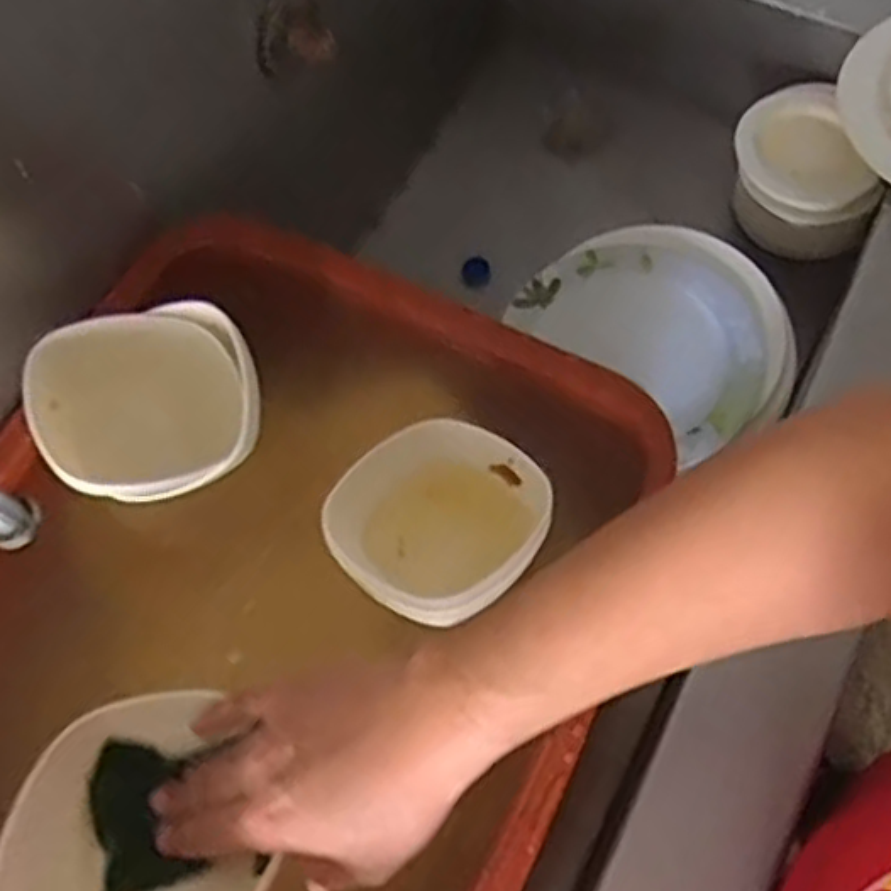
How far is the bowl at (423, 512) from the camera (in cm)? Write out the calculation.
Endpoints: (362, 592), (511, 443)
Real size ≈ 14.1 cm
Size in the image = √((511 - 362)² + (592 - 443)²) = 211 px
Focal length ≈ 980 px
Distance from the camera = focal length × real size / size in the image = 980 × 14.1 / 211 = 65.5 cm
